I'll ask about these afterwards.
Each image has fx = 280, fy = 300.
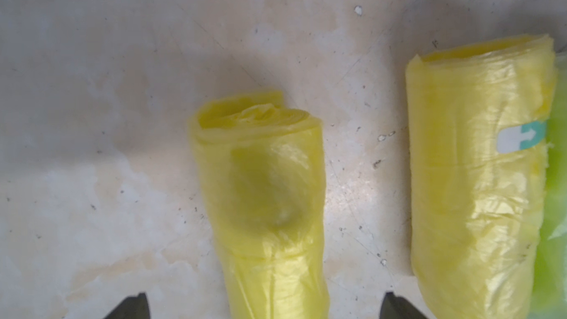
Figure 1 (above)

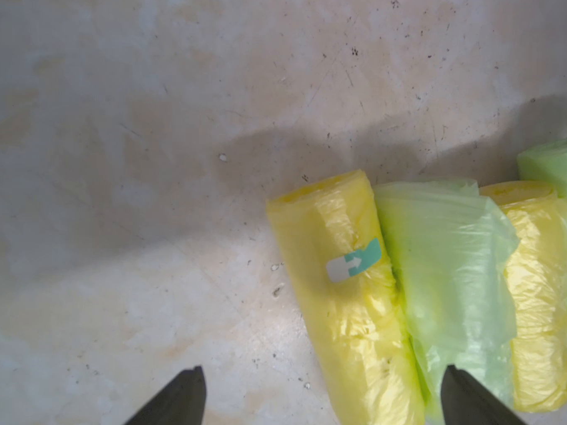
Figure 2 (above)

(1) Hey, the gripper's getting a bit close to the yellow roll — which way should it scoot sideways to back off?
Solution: Left
